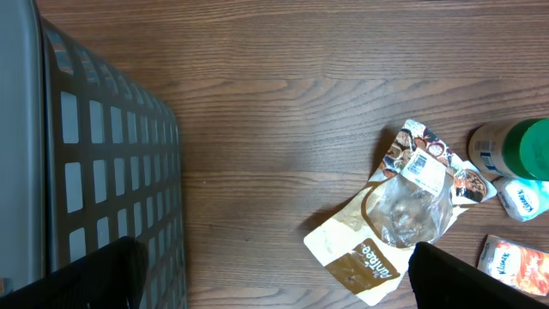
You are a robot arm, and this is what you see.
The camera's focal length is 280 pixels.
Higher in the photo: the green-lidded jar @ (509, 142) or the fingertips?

The green-lidded jar @ (509, 142) is higher in the photo.

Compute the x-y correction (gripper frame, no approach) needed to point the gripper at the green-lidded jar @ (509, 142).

To line the gripper up with the green-lidded jar @ (509, 142) in its own frame, it should move 25 cm right and 4 cm down.

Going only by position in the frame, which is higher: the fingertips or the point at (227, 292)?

In the frame, the fingertips appear higher than the point at (227, 292).

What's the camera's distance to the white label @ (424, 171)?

It's 32 cm away.

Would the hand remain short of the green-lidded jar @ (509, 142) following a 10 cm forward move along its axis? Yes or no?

Yes

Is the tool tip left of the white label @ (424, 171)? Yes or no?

Yes

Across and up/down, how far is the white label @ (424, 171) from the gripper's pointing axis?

The in-plane displacement from the gripper axis to the white label @ (424, 171) amounts to 17 cm right and 9 cm down.

